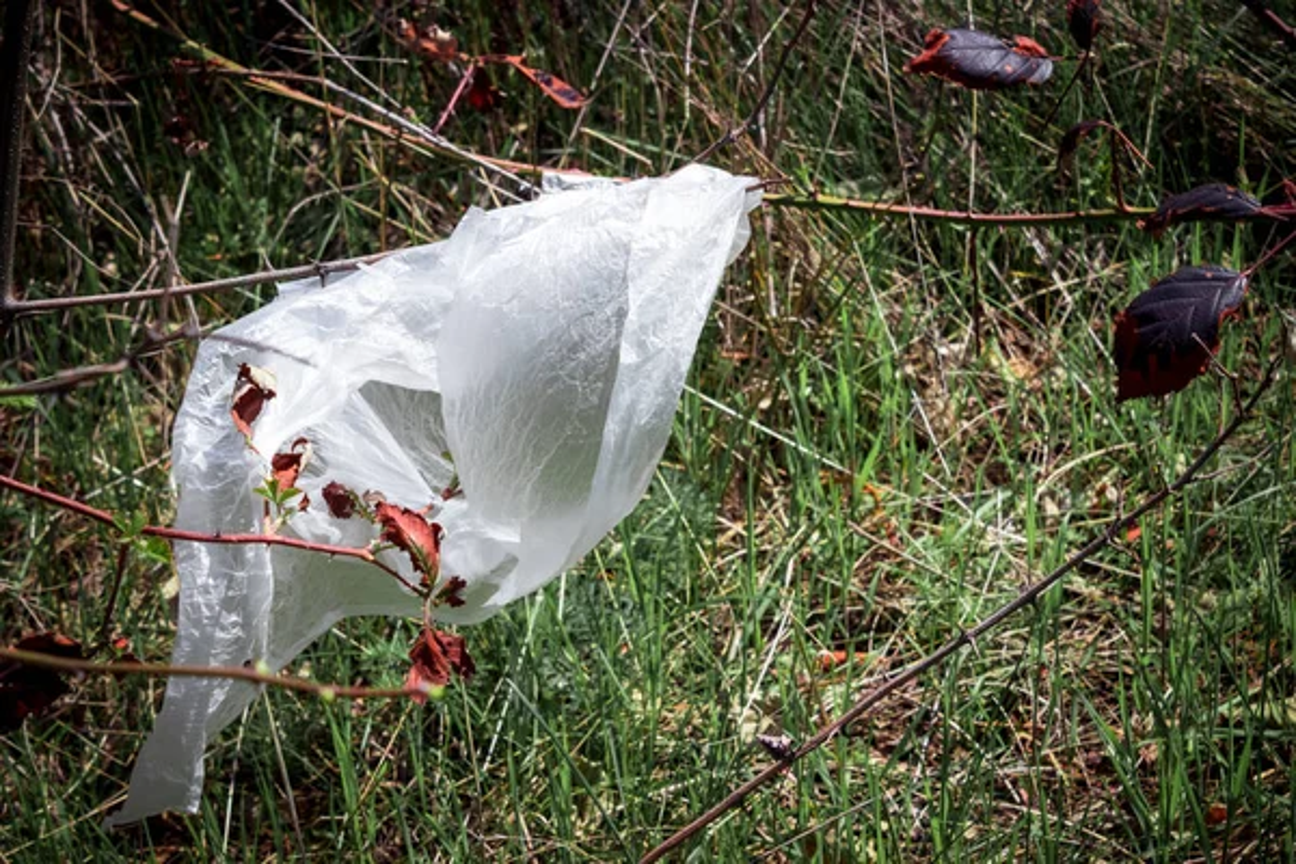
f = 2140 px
please estimate depth for the red leaf at (981, 59) Answer: 89.6 centimeters.
Tell me if the brown branch at (951, 212) is beyond 40 centimeters from the camera. Answer: Yes.
For this image, determine the depth of the point at (1212, 482). Answer: 112.6 centimeters.
